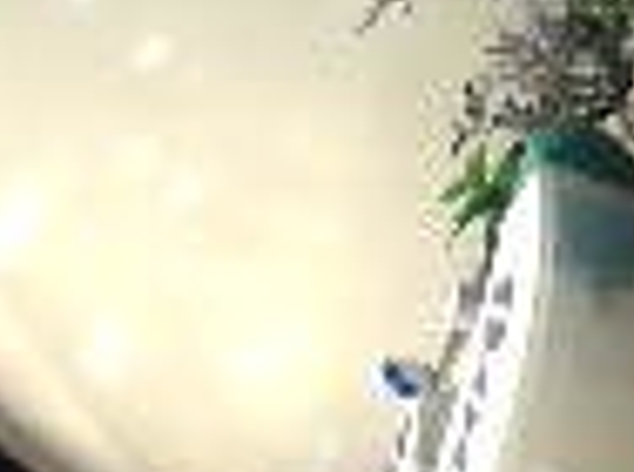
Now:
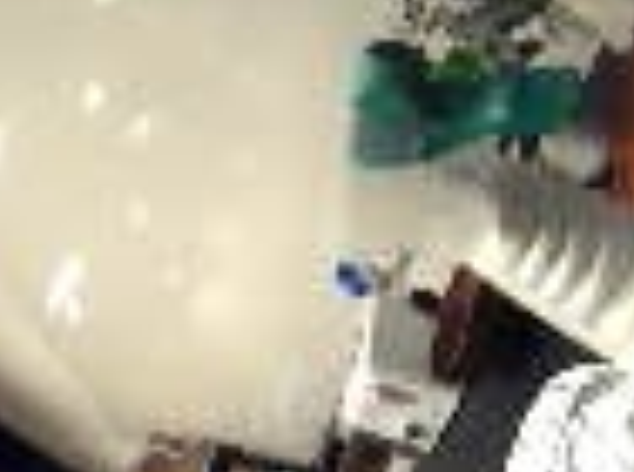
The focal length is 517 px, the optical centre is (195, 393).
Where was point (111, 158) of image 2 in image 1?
[152, 231]
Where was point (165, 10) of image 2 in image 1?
[209, 83]
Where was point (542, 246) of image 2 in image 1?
moved
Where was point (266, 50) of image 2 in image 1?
[314, 127]
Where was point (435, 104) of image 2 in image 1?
moved
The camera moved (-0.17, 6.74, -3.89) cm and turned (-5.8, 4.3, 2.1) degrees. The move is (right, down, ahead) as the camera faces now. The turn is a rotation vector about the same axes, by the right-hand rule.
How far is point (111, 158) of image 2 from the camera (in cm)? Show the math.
Match in image 1: (152, 231)
Lens distortion: too large to triangulate
Depth ≈ 109.9 cm
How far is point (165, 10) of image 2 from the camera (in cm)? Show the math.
Match in image 1: (209, 83)
Lens distortion: too large to triangulate
Depth ≈ 72.3 cm
